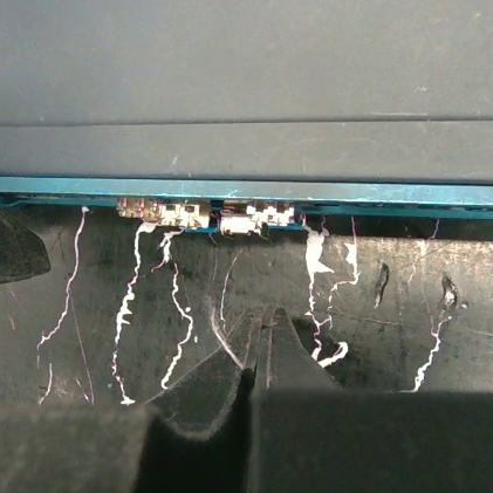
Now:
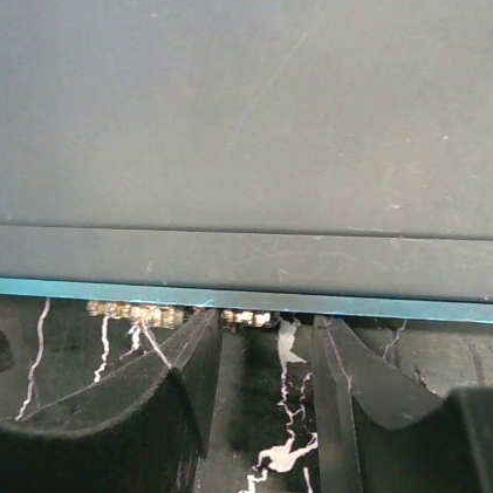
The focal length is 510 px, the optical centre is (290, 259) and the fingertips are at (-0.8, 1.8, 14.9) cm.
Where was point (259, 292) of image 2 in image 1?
[283, 182]
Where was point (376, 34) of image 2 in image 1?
out of view
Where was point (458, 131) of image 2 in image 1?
[491, 7]
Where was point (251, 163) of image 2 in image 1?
[275, 52]
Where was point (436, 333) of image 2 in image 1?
[468, 241]
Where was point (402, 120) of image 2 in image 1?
[432, 3]
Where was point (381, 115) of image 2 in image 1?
out of view
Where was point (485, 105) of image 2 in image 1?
out of view
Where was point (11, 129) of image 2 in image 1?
[43, 32]
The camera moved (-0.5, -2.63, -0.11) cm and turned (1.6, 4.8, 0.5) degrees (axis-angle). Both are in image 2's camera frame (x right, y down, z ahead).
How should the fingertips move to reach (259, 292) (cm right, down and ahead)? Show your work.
Same point in image 1: (283, 182)
Lens distortion: small
Corrected for the turn = (283, 182) rotated by (-1.6, -4.8, -0.5) degrees = (240, 196)
Parallax in y = 196 − 292 = -96 px
Pixels from centre = 196 − 259 = -63 px
Depth = (focal length × move down − pixels from centre × move ahead) / parallax = (510 × (-2.63) − (-63) × (-0.11)) / (-96) = (-1341.3 − 6.93) / (-96) = -1348.23 / (-96) = 14.0 cm
Right of the camera = (x − centre x) × depth / focal length = (259 − 290) × 14.0 / 510 = -0.9 cm
Down from the camera = (y − centre y) × depth / focal length = (292 − 259) × 14.0 / 510 = 0.9 cm
Offset = (right, down, depth) − fingertips = (-0.9, 0.9, 14.0) − (-0.8, 1.8, 14.9) = (-0.1, -0.9, -0.9) cm
Between the fingers? maybe
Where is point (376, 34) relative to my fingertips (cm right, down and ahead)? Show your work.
Same point in image 1: out of view, so can't triangulate
Depth by eye ≈ 14.3 cm
Right of the camera = (x − centre x) × depth / focal length = (376 − 290) × 14.3 / 510 = 2.4 cm
Down from the camera = (y − centre y) × depth / focal length = (34 − 259) × 14.3 / 510 = -6.3 cm
Offset = (right, down, depth) − fingertips = (2.4, -6.3, 14.3) − (-0.8, 1.8, 14.9) = (3.2, -8.1, -0.6) cm
Between the fingers? no
